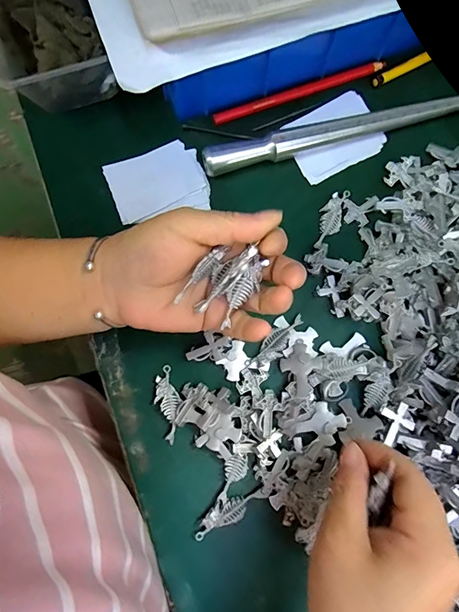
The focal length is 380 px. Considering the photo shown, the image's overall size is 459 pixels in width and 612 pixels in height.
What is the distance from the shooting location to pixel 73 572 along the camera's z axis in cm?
16.8

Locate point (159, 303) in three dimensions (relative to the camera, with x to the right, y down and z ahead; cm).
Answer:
(-4.2, -0.2, 23.2)

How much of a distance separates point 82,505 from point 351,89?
38.0cm

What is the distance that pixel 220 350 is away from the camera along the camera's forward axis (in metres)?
0.299

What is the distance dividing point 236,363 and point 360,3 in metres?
0.264

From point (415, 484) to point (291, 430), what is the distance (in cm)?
10.2

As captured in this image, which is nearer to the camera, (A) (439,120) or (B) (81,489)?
(B) (81,489)

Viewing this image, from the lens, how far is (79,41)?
0.313 meters

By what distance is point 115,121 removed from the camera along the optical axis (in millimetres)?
365

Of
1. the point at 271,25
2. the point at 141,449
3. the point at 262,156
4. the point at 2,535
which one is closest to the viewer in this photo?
the point at 2,535

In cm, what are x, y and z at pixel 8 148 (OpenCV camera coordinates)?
(-66.0, -47.1, 114.2)

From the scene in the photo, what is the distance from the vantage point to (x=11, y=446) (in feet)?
0.565

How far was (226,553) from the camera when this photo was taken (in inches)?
10.99

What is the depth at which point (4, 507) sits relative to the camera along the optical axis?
15.4 cm

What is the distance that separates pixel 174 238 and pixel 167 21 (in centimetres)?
14.1

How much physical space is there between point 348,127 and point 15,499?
33.8 centimetres

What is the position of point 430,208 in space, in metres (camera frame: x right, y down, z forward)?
(0.156, -0.076, 0.296)

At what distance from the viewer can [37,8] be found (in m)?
0.314

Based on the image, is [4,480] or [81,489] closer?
[4,480]

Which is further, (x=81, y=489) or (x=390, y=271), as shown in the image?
(x=390, y=271)

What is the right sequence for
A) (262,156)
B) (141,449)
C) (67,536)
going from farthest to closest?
(262,156) → (141,449) → (67,536)

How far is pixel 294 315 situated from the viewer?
1.015 feet

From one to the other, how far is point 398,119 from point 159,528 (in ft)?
1.252
